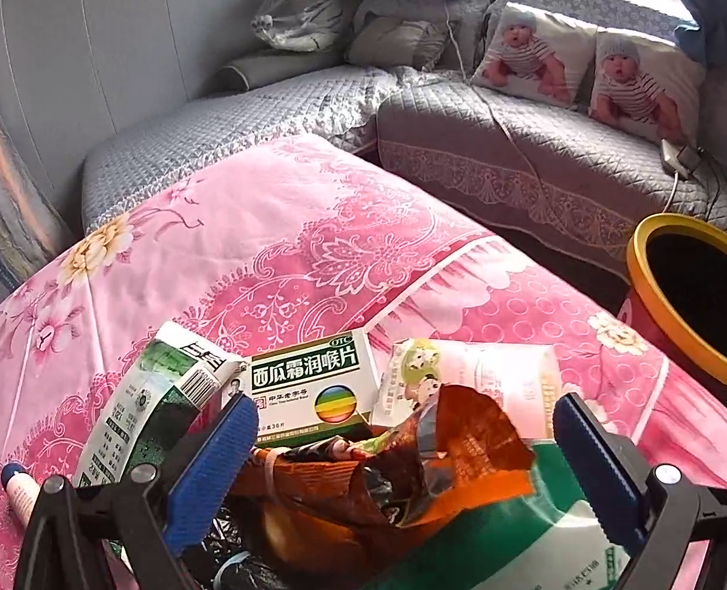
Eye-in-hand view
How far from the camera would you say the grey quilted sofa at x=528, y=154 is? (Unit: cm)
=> 77.4
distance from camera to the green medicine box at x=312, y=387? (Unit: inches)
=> 7.9
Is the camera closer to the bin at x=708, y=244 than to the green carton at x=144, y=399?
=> No.
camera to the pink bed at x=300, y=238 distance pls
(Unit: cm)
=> 32.5
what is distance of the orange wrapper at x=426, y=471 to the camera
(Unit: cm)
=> 10.6
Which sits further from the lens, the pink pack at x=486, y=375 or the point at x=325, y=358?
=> point at x=325, y=358
